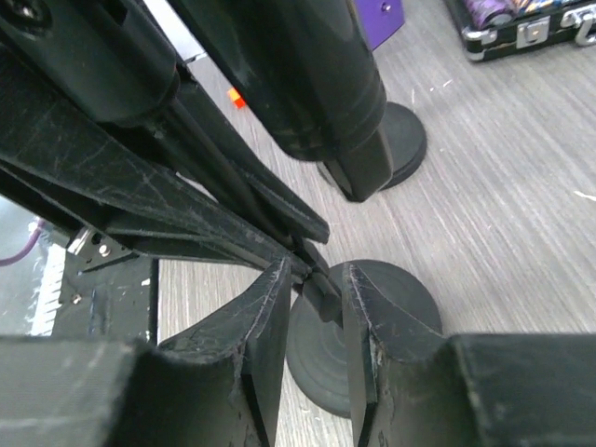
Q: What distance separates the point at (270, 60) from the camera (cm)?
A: 7.7
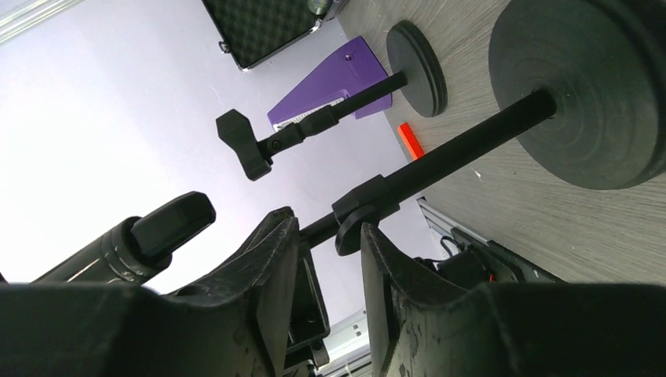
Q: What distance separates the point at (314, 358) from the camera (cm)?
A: 21.1
